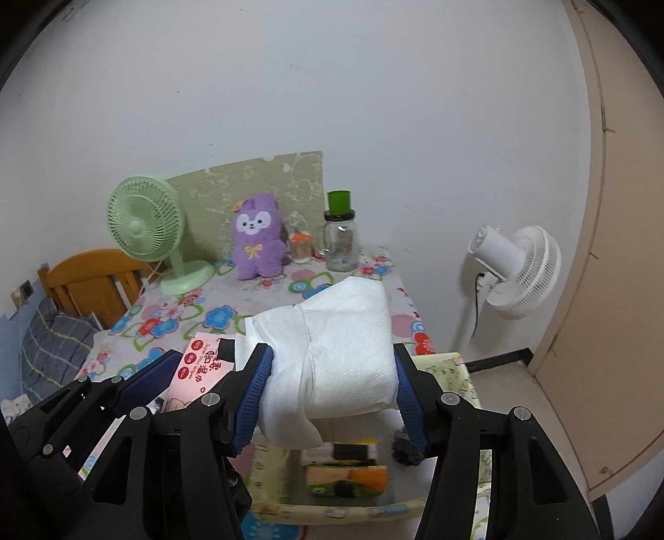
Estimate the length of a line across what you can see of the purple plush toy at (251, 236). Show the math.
Real span: about 12.0 cm
Endpoints: (233, 238), (280, 233)
Apparent span = sqrt((280 - 233)^2 + (238 - 233)^2) = 47 px
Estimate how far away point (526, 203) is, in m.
0.655
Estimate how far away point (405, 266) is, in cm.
77.6
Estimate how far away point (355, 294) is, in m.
0.128
